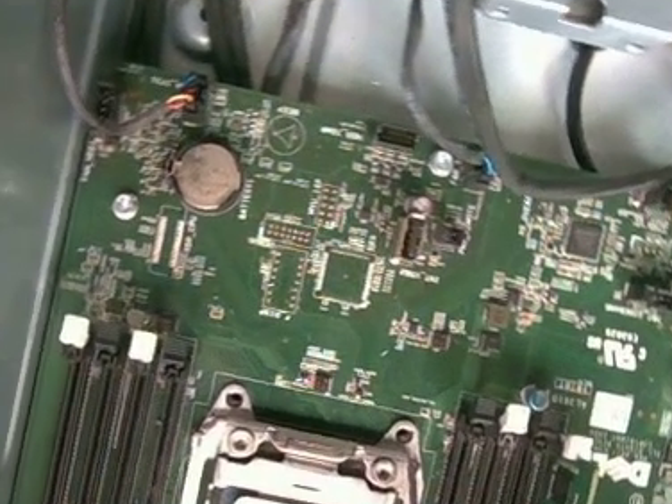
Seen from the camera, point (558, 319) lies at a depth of 23.5 centimeters.
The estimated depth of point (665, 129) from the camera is 25.5 centimeters.
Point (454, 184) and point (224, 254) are 7.8 centimeters apart.
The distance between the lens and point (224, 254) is 22.8 centimeters.
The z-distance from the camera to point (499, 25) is 25.2 centimeters.
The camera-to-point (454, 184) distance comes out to 23.5 centimeters.
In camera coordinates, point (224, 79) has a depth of 24.2 centimeters.
